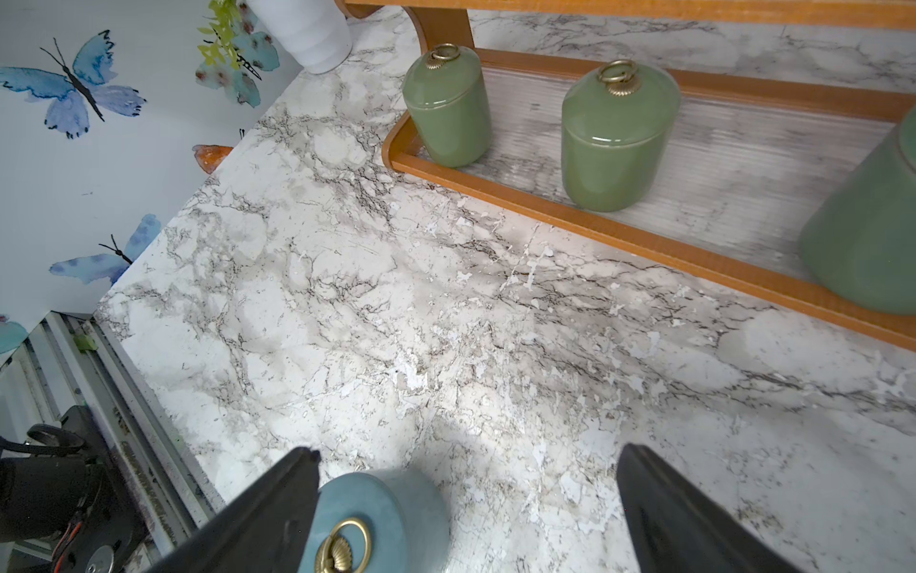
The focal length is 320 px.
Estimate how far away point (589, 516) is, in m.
0.209
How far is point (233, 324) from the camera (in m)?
0.364
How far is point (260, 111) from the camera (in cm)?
59.2
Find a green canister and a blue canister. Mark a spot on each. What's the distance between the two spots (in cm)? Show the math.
Green canister: at (621, 106), depth ≈ 20.6 cm
Blue canister: at (379, 524), depth ≈ 16.5 cm
Offset across the image ≈ 26.6 cm
Depth offset = 20.6 - 16.5 = 4.1 cm
Straight-line distance = sqrt(offset across the image^2 + depth offset^2) = sqrt(26.6^2 + 4.1^2) = 26.9 cm
